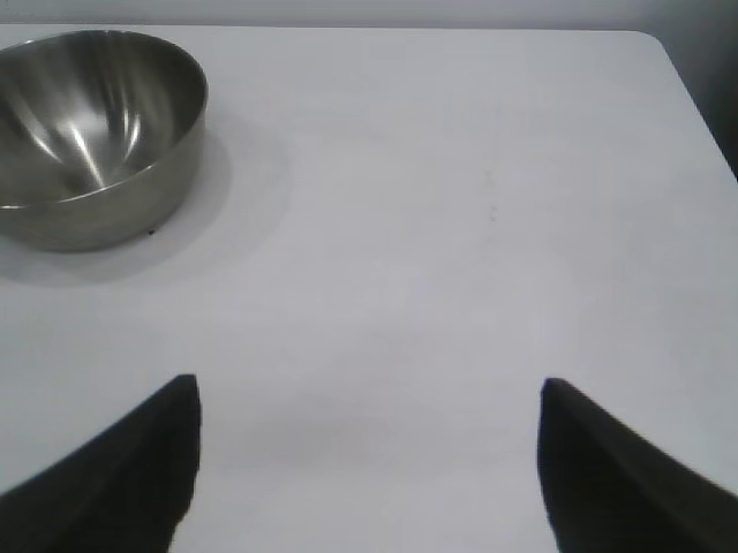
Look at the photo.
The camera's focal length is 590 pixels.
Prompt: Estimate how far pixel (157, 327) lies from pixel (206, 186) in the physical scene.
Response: Close to 0.14 metres.

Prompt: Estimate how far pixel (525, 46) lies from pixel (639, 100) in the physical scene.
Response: Close to 0.14 metres.

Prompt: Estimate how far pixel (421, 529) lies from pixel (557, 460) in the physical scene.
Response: Close to 0.23 metres.

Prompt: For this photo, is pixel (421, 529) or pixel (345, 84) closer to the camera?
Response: Pixel (421, 529), it seems.

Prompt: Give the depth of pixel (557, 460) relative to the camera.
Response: Estimated at 0.11 metres.

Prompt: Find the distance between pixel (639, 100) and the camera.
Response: 0.57 metres.

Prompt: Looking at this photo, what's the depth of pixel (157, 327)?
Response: Around 0.40 metres.

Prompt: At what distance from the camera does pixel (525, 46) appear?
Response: Maybe 0.64 metres.

